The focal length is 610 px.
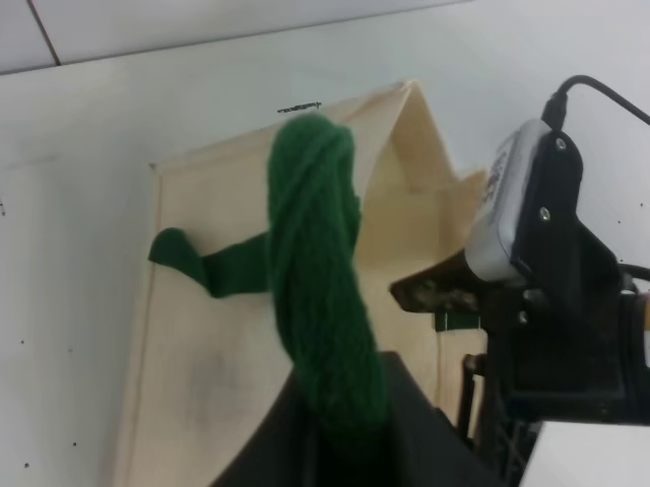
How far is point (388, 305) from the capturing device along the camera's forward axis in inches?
17.54

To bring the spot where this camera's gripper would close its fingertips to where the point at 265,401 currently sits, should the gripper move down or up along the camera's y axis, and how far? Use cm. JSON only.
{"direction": "down", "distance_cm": 7.6}

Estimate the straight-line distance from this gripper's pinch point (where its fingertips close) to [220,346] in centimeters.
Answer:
33.5

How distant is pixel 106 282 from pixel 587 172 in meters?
0.423

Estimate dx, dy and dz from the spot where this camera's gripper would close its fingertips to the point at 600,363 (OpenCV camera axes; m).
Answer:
(0.096, 0.013, 0.106)

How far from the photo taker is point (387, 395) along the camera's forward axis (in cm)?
9.9

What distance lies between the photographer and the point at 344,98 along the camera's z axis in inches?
21.11

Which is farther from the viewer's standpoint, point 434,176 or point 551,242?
point 434,176

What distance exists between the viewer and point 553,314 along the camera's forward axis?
234mm

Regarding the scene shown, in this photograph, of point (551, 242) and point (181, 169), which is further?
point (181, 169)

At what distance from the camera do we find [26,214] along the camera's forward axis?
0.473 meters

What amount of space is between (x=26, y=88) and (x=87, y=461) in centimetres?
29.0

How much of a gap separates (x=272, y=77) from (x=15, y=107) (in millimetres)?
205

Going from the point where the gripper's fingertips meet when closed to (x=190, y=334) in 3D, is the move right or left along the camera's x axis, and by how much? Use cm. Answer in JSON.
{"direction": "left", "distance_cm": 10.7}

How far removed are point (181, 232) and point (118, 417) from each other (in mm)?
143

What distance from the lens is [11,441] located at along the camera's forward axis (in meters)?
0.439

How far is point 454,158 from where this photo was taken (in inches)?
21.30

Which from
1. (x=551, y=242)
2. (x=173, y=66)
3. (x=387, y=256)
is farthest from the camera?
(x=173, y=66)

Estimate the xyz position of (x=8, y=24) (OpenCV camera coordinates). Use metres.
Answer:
(-0.229, -0.159, 0.442)

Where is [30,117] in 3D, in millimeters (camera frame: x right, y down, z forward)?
(-235, -102, 488)

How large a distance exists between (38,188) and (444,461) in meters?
0.468

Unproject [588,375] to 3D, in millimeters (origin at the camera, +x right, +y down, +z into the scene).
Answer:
(95, 47, 229)

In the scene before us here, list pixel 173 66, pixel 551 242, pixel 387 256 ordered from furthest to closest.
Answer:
pixel 173 66
pixel 387 256
pixel 551 242

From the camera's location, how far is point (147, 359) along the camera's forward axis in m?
0.463

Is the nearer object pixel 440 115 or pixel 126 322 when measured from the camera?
pixel 126 322

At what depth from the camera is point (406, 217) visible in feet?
1.538

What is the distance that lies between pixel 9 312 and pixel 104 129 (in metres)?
0.158
